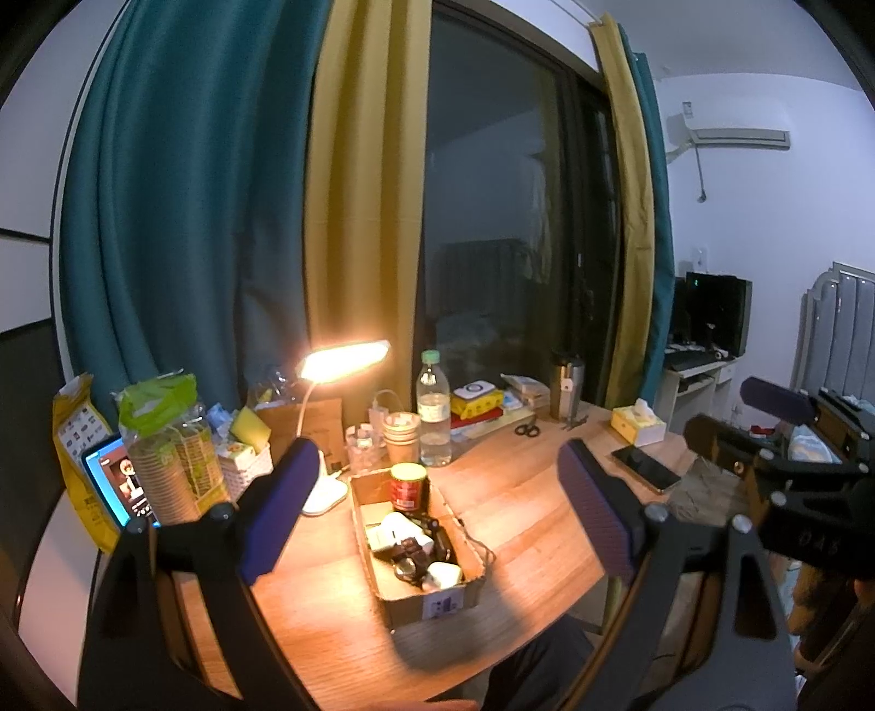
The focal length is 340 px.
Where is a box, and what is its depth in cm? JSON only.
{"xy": [639, 430], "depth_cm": 62.7}
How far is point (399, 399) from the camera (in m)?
0.789
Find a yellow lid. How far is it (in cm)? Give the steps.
Location: (405, 472)
Opposite edges: (391, 471), (426, 471)
Apparent size = 426 − 391 = 35 px
True size ≈ 5.6 cm
Distance from the camera = focal length × true size / apparent size = 340 × 5.6 / 35 = 54.4 cm
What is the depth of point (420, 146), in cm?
63.9
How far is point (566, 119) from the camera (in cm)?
115.4
